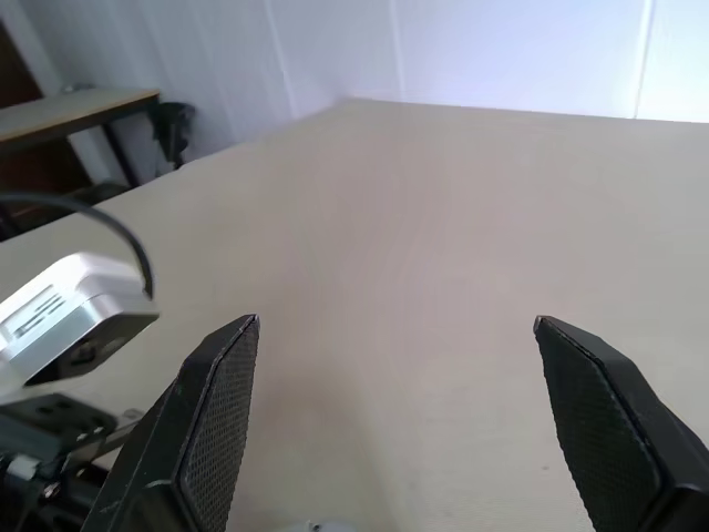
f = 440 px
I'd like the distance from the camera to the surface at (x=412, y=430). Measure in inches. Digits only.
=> 9.0
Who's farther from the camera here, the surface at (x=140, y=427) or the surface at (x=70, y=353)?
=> surface at (x=70, y=353)
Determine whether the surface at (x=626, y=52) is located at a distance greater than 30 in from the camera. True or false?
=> False.
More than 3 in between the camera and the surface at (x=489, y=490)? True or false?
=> True.
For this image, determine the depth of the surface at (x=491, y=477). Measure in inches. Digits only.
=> 7.9
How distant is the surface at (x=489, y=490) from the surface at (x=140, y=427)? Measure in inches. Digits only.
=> 6.9
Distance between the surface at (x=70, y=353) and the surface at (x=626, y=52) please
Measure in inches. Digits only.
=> 23.7
